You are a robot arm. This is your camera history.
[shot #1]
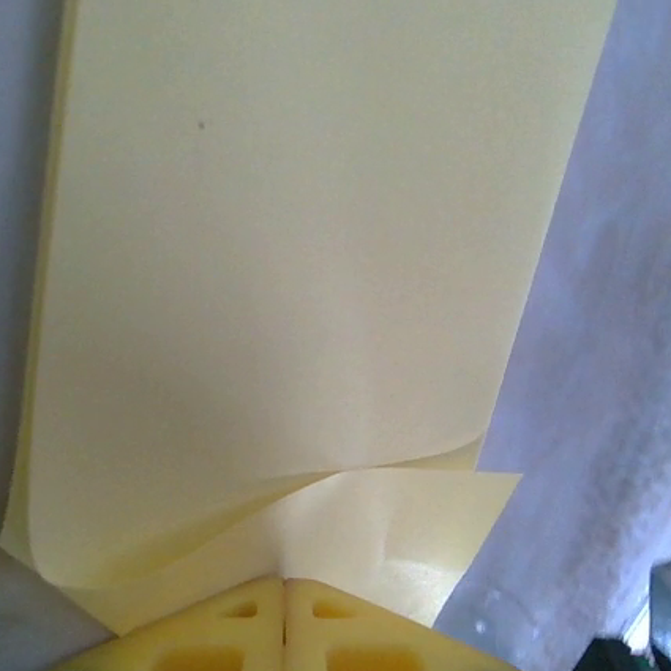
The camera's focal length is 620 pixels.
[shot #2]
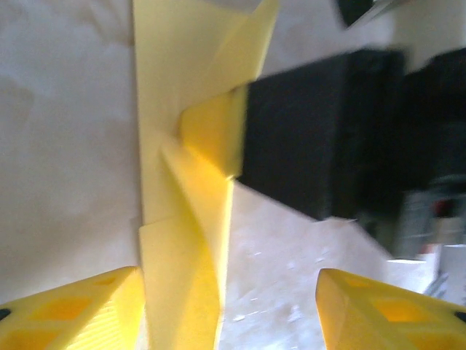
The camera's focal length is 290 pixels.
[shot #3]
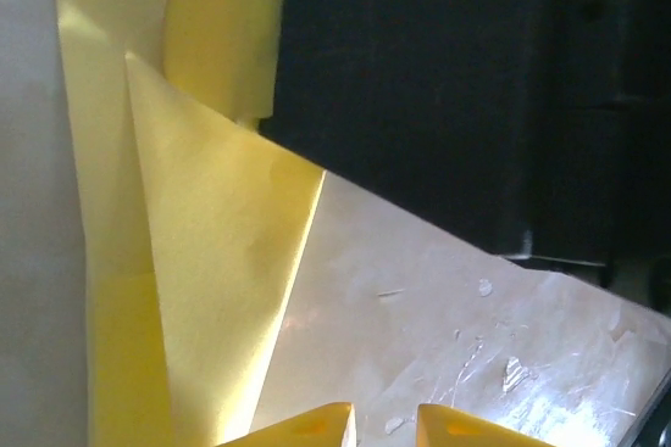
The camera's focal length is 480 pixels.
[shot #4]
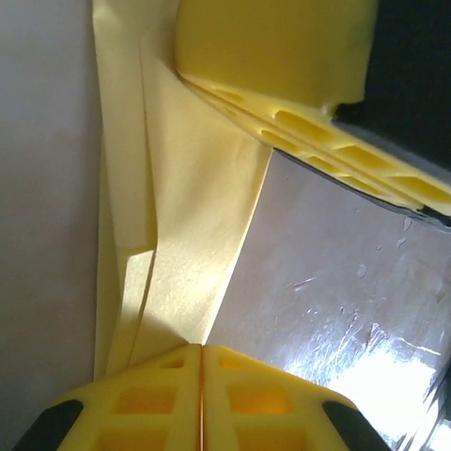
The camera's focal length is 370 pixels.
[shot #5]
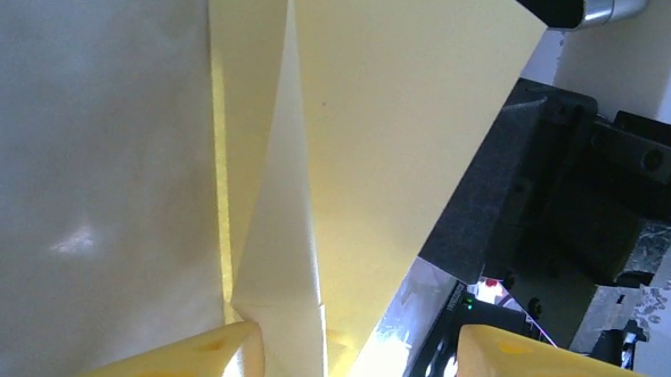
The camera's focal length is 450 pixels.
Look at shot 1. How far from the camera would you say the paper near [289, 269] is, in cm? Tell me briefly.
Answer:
Around 7.3 cm.
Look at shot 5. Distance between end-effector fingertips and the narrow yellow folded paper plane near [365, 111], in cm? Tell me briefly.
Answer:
I estimate 5.0 cm.
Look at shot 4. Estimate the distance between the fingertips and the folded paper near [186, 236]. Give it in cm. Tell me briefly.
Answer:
That's about 3.3 cm.
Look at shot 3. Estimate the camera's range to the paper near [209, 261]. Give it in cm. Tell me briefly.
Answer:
Estimated at 9.9 cm.
